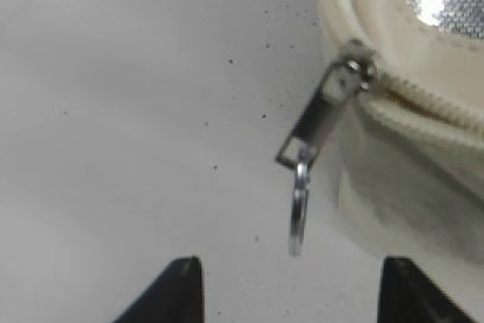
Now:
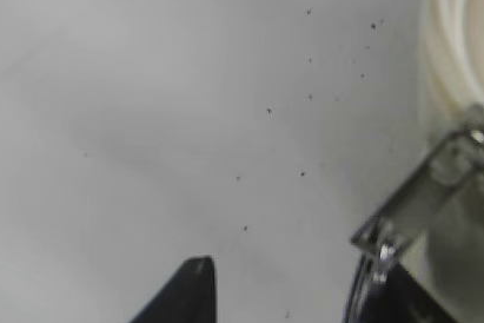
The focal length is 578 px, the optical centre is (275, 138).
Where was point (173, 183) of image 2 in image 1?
[149, 134]
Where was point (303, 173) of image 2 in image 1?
[265, 116]
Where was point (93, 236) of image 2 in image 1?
[80, 187]
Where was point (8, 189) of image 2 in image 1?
out of view
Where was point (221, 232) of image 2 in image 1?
[196, 174]
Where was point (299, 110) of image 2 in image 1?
[259, 58]
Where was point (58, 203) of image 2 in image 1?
[45, 160]
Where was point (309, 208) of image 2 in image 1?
[272, 146]
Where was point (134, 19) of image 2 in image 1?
out of view
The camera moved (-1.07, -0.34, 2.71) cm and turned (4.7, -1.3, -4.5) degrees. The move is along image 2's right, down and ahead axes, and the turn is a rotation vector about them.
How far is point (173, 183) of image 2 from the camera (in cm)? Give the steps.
In image 1: (149, 134)
Lens distortion: small
Corrected for the turn = (149, 134) rotated by (-4.7, 1.3, 4.5) degrees = (161, 172)
Shift in x = 161 - 173 = -12 px
Pixels from centre = 161 - 275 = -114 px
Depth = (focal length * move right - pixels from centre * move ahead) / shift = (578 * (-1.07) - (-114) * 2.71) / (-12) = (-618.46 - (-308.94)) / (-12) = -309.52 / (-12) = 25.8 cm
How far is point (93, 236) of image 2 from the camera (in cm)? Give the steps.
In image 1: (80, 187)
Lens distortion: small
Corrected for the turn = (80, 187) rotated by (-4.7, 1.3, 4.5) degrees = (88, 220)
Shift in y = 220 - 236 = -16 px
Pixels from centre = 220 - 138 = 82 px
Depth = (focal length * move down - pixels from centre * move ahead) / shift = (578 * (-0.34) - 82 * 2.71) / (-16) = (-196.52 - 222.22) / (-16) = -418.74 / (-16) = 26.2 cm
